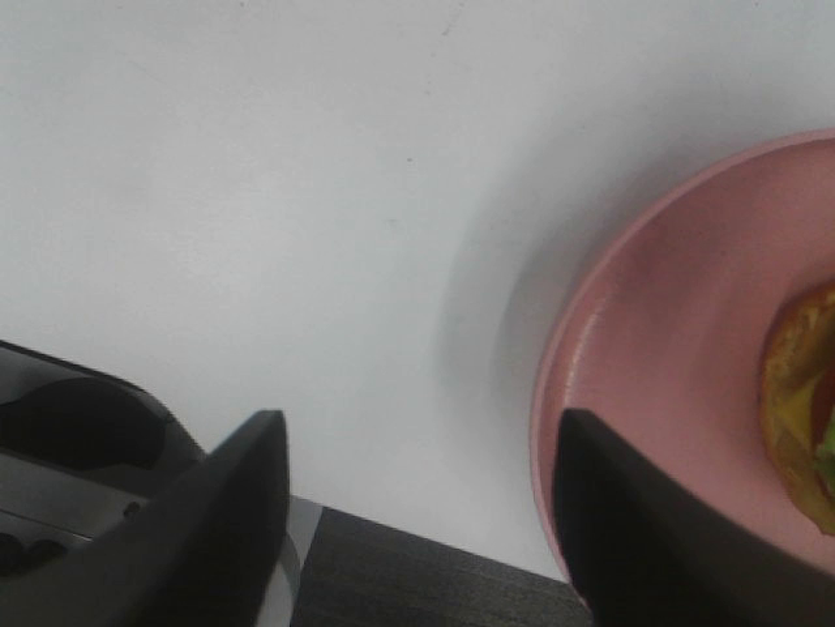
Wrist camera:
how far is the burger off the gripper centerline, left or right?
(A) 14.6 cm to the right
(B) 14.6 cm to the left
A
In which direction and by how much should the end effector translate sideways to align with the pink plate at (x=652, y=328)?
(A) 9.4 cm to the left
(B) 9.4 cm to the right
B
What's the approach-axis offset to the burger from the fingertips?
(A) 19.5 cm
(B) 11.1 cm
B
